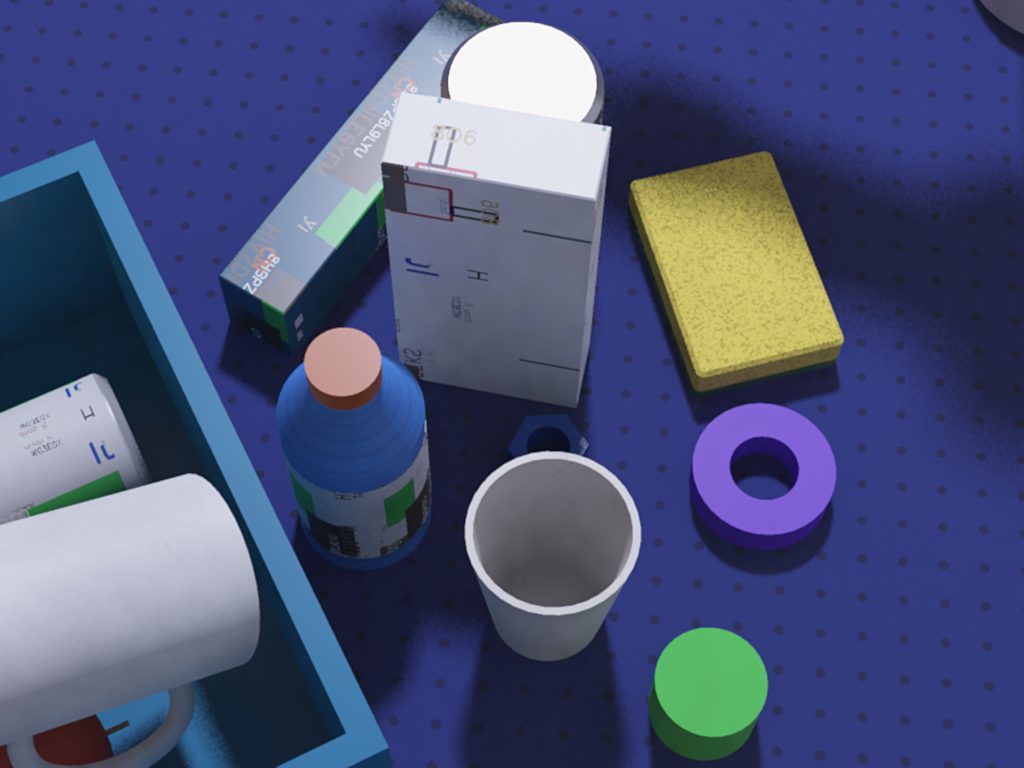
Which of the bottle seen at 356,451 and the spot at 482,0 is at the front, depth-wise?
The bottle seen at 356,451

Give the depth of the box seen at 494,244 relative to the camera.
Around 76.6 centimetres

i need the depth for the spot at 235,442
Around 74.6 centimetres

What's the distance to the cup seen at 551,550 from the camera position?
Around 84.2 centimetres

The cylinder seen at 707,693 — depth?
Around 78.7 centimetres

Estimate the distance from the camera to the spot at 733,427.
Around 86.3 centimetres

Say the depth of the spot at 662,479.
Around 87.1 centimetres

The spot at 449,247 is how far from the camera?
Around 77.5 centimetres

